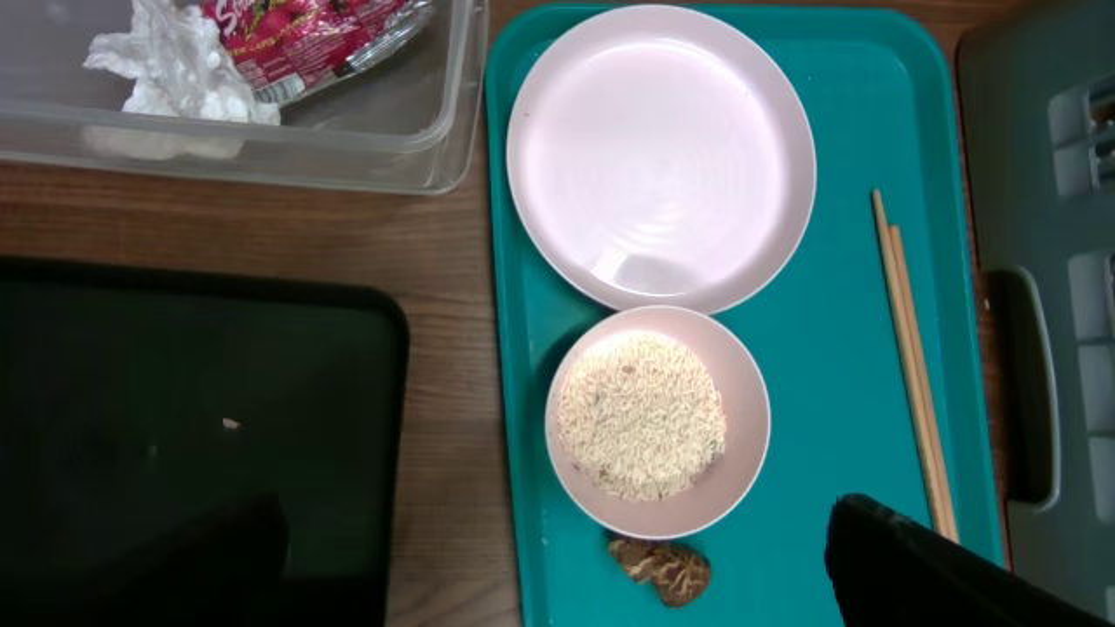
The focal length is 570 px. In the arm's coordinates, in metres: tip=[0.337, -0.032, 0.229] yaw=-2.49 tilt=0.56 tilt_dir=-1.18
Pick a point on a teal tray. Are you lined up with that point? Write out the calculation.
Teal tray: pixel (861, 60)
Where the gripper would land: (491, 405)
Error right in the image ≈ 0.244 m
Error up in the image ≈ 0.230 m
Image right, in the arm's axes = (cos(yaw), sin(yaw)) = (cos(-2.49), sin(-2.49)) = (-0.795, -0.606)
Image up, in the arm's axes = (-sin(yaw), cos(yaw)) = (0.606, -0.795)
Move = error right * image right + error up * image up = 0.244 * (-0.795, -0.606) + 0.230 * (0.606, -0.795) = (-0.055, -0.331) m
Goal = tip + move = (0.337, -0.032) + (-0.055, -0.331) = (0.282, -0.363) m
Distance to move = sqrt((-0.055)^2 + (-0.331)^2) = 0.336 m
Lined up (within 0.02 m)? 0.336 >= 0.02, so no
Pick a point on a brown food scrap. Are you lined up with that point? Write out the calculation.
Brown food scrap: pixel (668, 565)
Where the gripper would land: (491, 405)
Error right in the image ≈ 0.095 m
Error up in the image ≈ -0.084 m
Image right, in the arm's axes = (cos(yaw), sin(yaw)) = (cos(-2.49), sin(-2.49)) = (-0.795, -0.606)
Image up, in the arm's axes = (-sin(yaw), cos(yaw)) = (0.606, -0.795)
Move = error right * image right + error up * image up = 0.095 * (-0.795, -0.606) + (-0.084) * (0.606, -0.795) = (-0.126, 0.009) m
Goal = tip + move = (0.337, -0.032) + (-0.126, 0.009) = (0.211, -0.023) m
Distance to move = sqrt((-0.126)^2 + 0.009^2) = 0.126 m
Lined up (within 0.02 m)? 0.126 >= 0.02, so no
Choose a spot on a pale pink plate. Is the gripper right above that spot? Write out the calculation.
Pale pink plate: pixel (664, 159)
Where the gripper would land: (491, 405)
Error right in the image ≈ 0.103 m
Error up in the image ≈ 0.150 m
Image right, in the arm's axes = (cos(yaw), sin(yaw)) = (cos(-2.49), sin(-2.49)) = (-0.795, -0.606)
Image up, in the arm's axes = (-sin(yaw), cos(yaw)) = (0.606, -0.795)
Move = error right * image right + error up * image up = 0.103 * (-0.795, -0.606) + 0.150 * (0.606, -0.795) = (0.009, -0.182) m
Goal = tip + move = (0.337, -0.032) + (0.009, -0.182) = (0.346, -0.214) m
Distance to move = sqrt(0.009^2 + (-0.182)^2) = 0.182 m
Lined up (within 0.02 m)? 0.182 >= 0.02, so no
